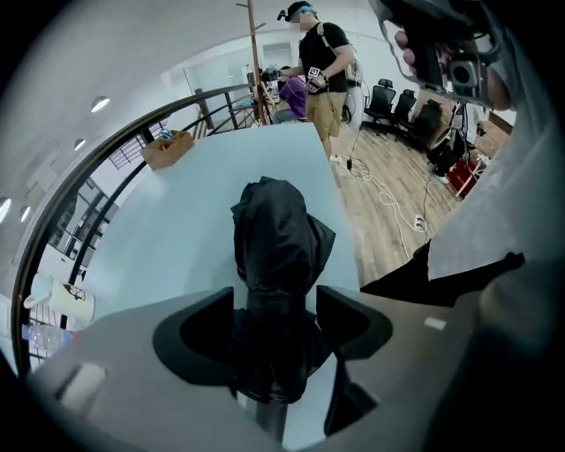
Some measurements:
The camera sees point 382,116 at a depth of 70.1 in.
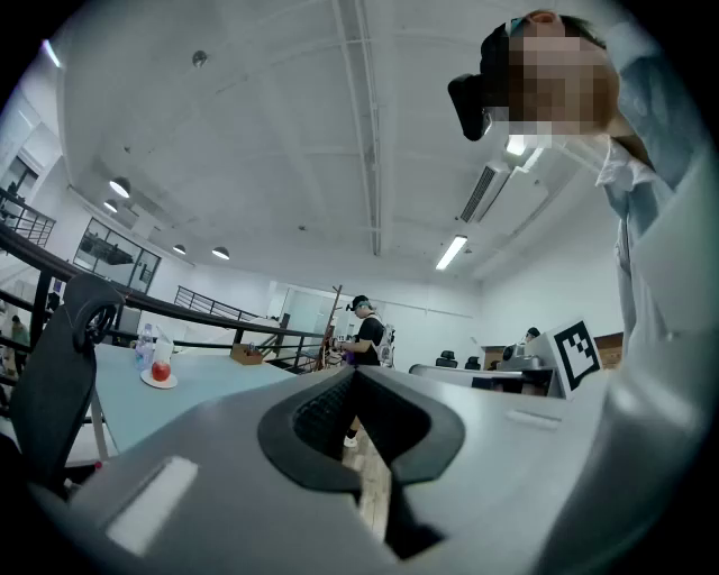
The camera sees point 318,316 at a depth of 225.6 in.
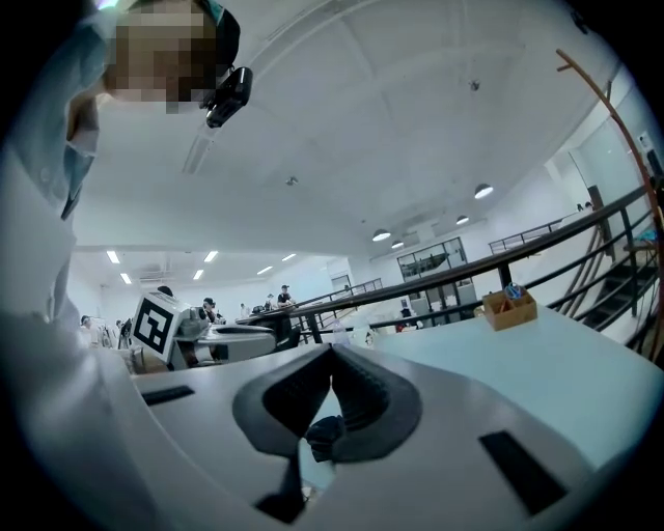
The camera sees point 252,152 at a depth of 83.4 in.
